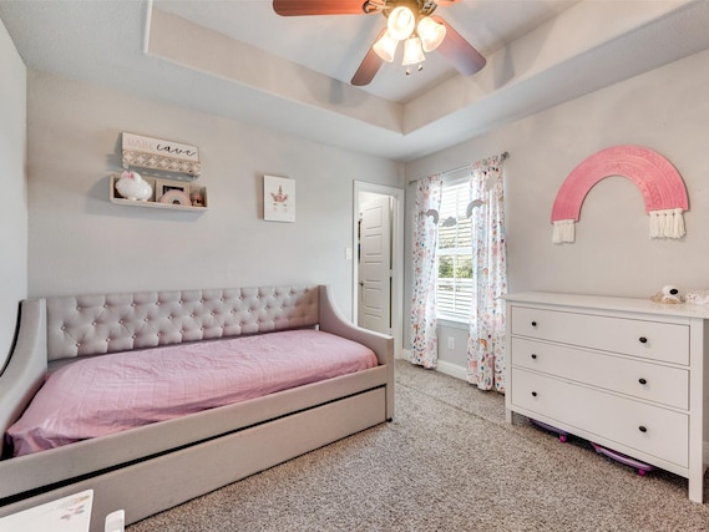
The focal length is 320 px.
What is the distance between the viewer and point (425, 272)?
139 inches

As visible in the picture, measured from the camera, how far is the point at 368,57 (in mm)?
1798

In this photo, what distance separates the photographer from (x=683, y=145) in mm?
1944

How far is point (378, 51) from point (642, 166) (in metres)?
1.85

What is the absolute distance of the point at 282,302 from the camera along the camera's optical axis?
9.80 feet

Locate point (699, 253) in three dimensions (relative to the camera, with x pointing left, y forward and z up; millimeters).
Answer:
(-2044, 1893, 73)

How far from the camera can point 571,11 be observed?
189cm

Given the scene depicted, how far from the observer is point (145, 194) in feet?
7.51

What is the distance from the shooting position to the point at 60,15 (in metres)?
1.66

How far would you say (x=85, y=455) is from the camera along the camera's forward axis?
1384mm

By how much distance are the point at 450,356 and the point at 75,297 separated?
10.6ft

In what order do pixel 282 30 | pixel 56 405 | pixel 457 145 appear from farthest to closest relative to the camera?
pixel 457 145 → pixel 282 30 → pixel 56 405

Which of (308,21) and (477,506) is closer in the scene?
(477,506)

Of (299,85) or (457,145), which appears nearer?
(299,85)

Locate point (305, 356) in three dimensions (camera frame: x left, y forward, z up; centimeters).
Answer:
(32, 217, -61)

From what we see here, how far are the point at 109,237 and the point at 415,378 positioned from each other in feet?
9.53

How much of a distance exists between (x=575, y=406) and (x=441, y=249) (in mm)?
1899

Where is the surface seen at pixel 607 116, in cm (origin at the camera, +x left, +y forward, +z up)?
(-178, 225, 105)

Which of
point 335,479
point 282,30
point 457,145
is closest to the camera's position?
point 335,479

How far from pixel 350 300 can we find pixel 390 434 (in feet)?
5.14

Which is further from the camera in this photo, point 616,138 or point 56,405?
point 616,138

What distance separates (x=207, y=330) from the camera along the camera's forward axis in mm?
2580

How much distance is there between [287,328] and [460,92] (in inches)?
97.5
